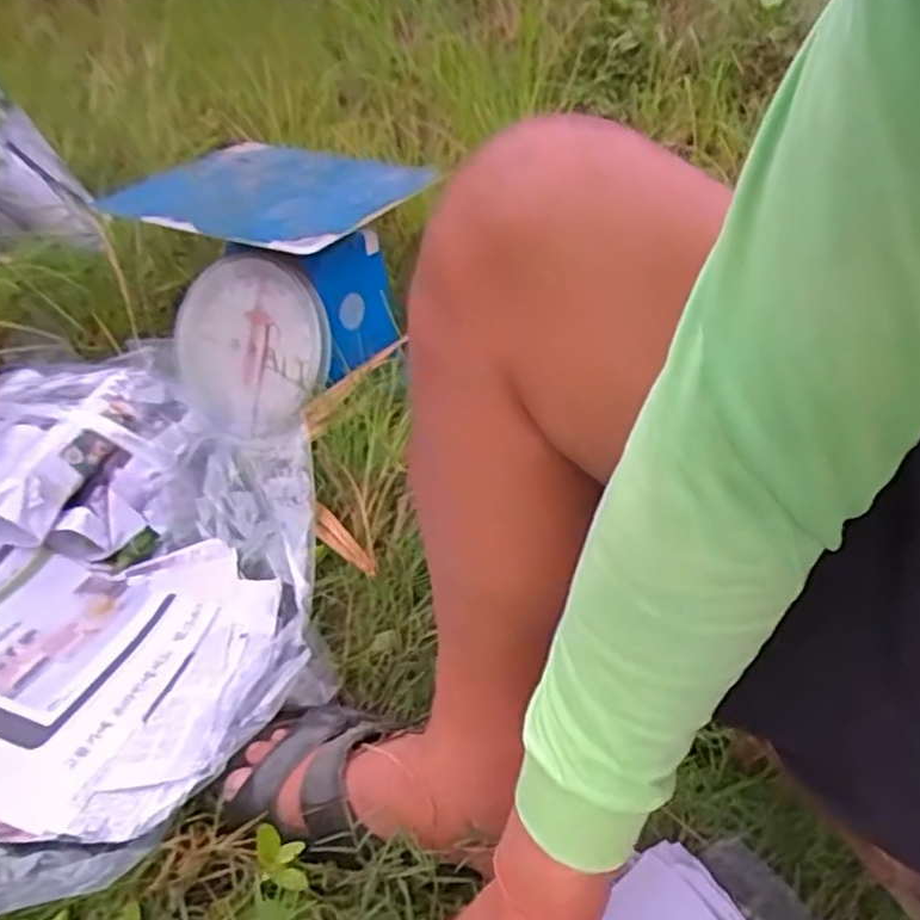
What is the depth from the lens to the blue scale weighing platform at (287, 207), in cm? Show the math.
Edge pixels: (99, 207), (433, 172)
True span across the line of sight ≈ 35.9 cm
Apparent span = √((433 - 99)² + (207 - 172)²) = 336 px
Focal length ≈ 790 px
Depth = focal length × true span / apparent span = 790 × 35.9 / 336 = 84.4 cm
